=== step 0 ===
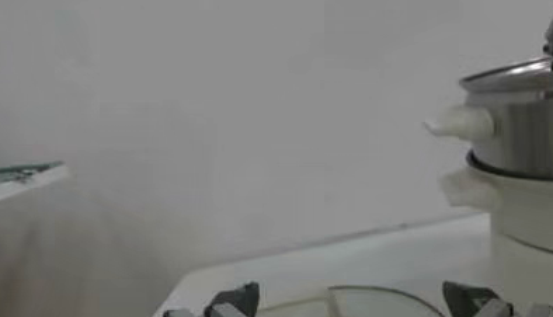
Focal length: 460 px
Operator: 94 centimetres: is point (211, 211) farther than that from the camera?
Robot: nope
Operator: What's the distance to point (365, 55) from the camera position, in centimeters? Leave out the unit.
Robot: 66.8
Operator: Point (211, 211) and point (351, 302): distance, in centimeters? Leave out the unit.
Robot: 31.5
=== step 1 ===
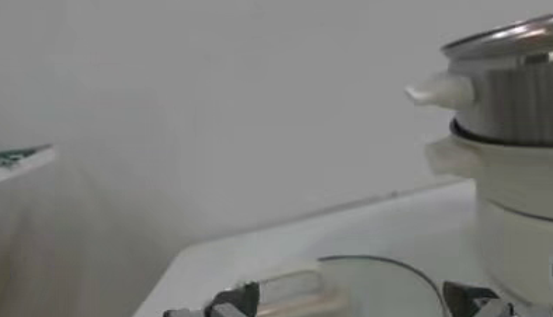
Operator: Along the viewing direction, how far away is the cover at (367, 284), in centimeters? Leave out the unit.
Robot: 47.8
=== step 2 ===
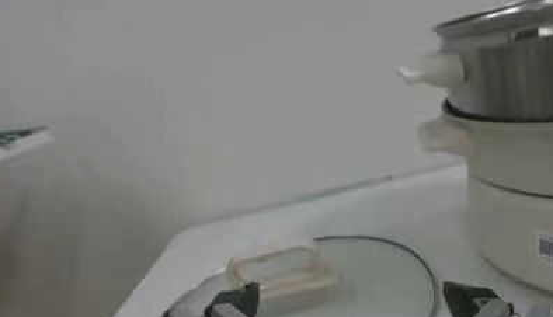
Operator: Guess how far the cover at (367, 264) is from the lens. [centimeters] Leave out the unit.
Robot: 47.9
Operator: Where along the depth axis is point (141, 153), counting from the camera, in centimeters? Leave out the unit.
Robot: 76.6
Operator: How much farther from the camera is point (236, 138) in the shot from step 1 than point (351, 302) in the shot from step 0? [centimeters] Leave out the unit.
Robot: 21.9
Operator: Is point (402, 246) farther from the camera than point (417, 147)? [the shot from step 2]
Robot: nope
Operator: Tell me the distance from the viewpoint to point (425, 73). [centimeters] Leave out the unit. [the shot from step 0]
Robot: 65.9
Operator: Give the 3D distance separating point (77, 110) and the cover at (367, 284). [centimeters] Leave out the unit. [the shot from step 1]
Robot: 52.6
